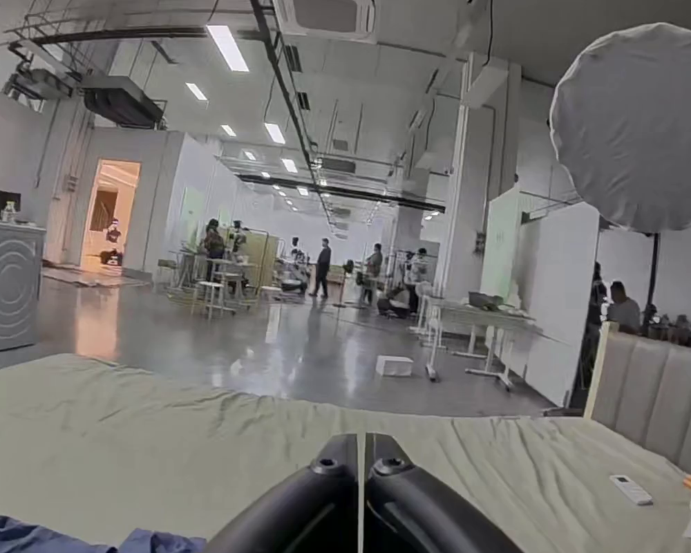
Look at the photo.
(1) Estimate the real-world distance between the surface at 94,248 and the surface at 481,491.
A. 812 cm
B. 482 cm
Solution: A.
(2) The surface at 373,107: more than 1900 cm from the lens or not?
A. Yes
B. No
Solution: B.
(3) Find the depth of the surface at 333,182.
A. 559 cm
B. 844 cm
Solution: B.
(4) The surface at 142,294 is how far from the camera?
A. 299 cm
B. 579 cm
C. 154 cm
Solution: B.
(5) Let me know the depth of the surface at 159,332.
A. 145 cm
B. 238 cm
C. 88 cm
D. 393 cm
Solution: D.
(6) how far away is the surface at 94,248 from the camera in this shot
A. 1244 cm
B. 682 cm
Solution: B.
